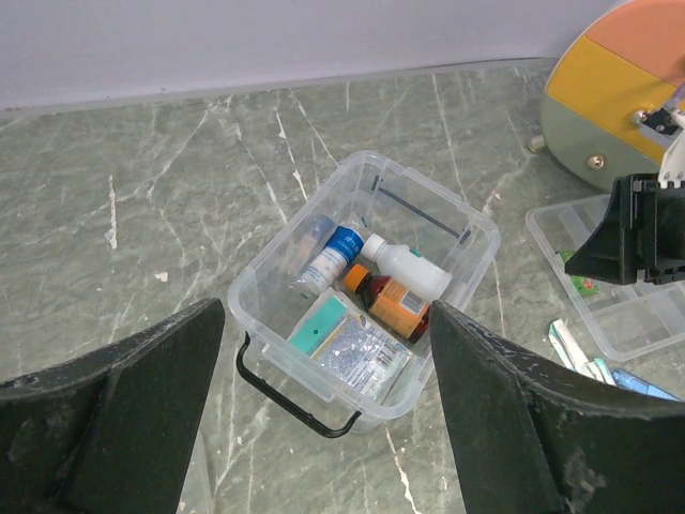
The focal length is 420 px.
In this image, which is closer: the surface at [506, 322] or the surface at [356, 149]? the surface at [506, 322]
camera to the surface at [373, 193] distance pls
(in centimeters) 45.2 centimetres
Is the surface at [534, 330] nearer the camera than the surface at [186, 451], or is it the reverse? the surface at [186, 451]
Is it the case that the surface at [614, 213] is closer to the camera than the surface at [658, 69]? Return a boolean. true
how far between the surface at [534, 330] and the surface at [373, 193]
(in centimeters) 24.4 centimetres
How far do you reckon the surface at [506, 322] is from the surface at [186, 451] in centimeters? 43.2 centimetres
